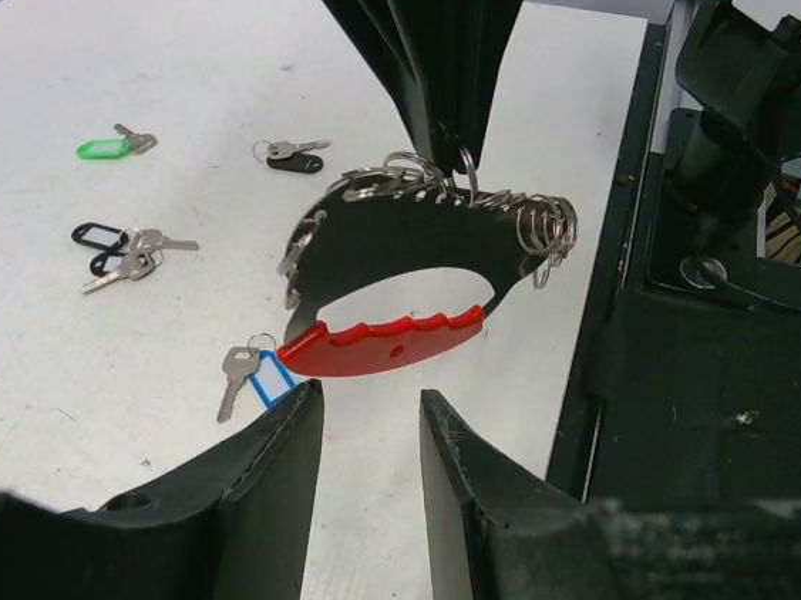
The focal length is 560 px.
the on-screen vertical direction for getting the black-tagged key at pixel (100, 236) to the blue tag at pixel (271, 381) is down
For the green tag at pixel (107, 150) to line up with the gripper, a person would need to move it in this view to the right.
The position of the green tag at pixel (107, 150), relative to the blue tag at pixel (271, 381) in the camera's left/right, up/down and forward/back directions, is 16.8 centimetres to the left, 18.9 centimetres up and 12.7 centimetres forward.
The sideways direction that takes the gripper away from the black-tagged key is right.
